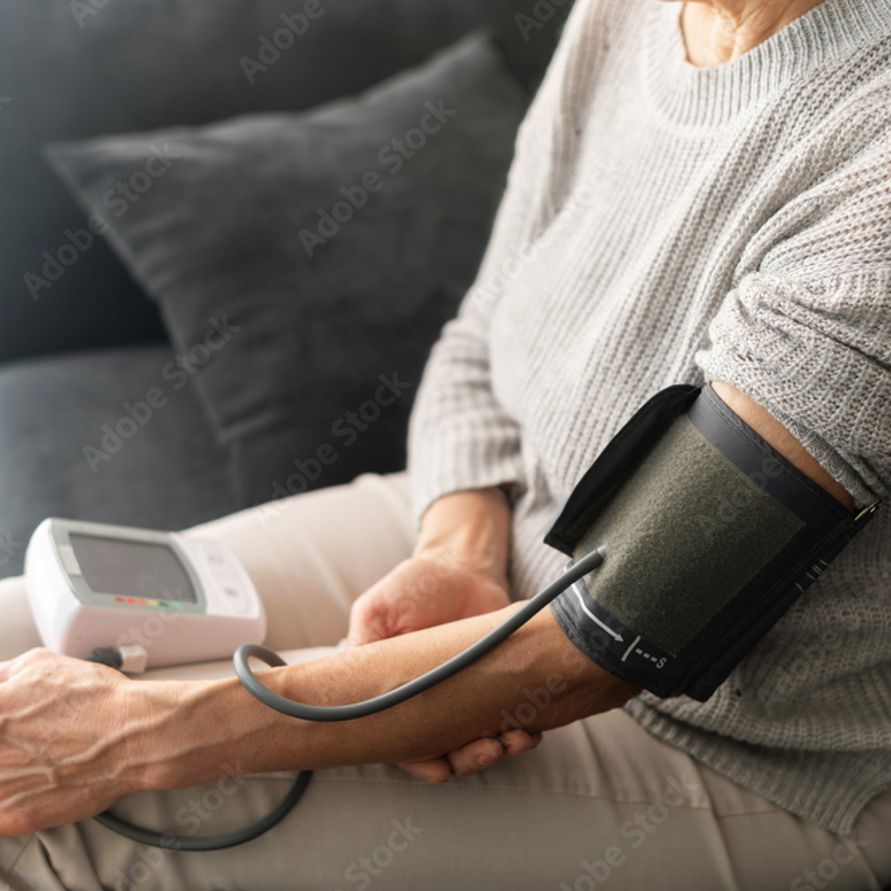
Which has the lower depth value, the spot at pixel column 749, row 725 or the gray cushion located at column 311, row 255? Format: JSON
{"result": "spot at pixel column 749, row 725"}
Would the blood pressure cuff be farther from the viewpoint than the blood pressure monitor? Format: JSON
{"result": false}
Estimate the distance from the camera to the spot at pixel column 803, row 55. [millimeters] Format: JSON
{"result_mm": 646}
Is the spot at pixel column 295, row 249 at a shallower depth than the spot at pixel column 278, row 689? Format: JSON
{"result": false}
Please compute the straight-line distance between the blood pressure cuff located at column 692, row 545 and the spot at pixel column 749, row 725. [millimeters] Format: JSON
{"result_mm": 146}
